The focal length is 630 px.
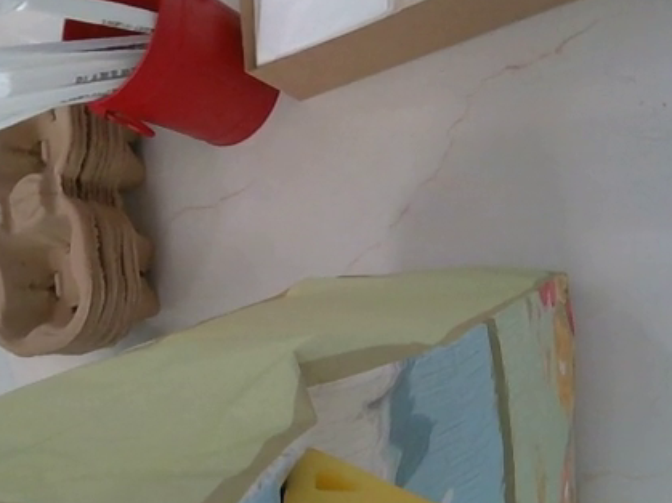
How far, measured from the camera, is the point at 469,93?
0.36 metres

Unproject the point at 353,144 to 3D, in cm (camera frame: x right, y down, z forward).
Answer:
(1.0, -6.6, 39.7)

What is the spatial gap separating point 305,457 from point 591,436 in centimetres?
26.1

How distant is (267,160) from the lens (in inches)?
17.05

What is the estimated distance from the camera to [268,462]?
0.08 metres

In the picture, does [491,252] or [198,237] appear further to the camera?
[198,237]

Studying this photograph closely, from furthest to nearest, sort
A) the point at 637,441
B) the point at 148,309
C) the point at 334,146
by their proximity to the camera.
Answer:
the point at 148,309 > the point at 334,146 > the point at 637,441

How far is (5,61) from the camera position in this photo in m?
0.28

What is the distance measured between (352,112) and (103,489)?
0.35 m

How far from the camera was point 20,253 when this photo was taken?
441 millimetres

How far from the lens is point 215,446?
0.08 meters

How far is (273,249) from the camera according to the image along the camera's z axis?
1.378 ft

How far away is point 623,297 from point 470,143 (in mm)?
112

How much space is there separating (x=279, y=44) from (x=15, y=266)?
0.25 meters

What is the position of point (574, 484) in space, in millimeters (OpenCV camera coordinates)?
(110, 109, 304)

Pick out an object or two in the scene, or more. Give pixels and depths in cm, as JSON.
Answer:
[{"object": "bag", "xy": [244, 417], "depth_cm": 8.6}]

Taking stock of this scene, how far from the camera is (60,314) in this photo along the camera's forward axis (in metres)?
0.44

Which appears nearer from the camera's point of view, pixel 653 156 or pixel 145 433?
pixel 145 433
